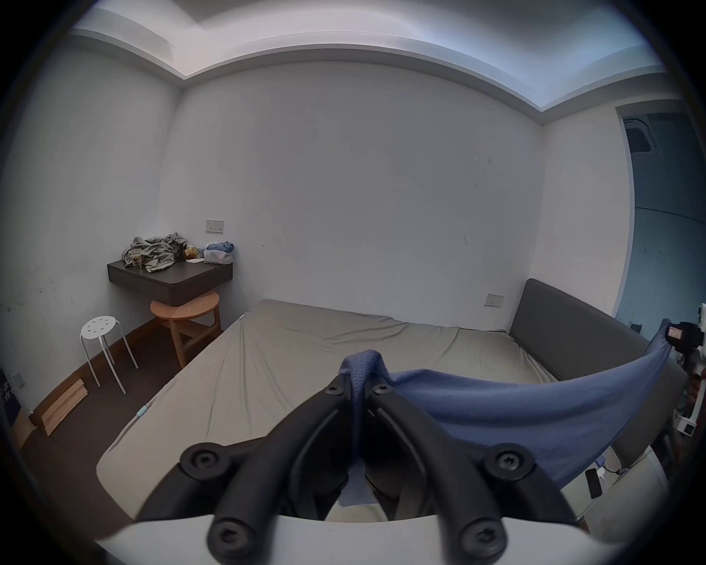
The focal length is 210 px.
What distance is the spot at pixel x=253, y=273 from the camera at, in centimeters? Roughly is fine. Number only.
143
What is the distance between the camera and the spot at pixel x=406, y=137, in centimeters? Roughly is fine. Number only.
112
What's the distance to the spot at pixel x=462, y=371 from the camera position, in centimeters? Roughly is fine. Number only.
95
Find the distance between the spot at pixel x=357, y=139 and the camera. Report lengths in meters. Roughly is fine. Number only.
1.15
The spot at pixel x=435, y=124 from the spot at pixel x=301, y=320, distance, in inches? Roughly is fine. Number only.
62
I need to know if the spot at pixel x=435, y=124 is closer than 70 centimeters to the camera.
no
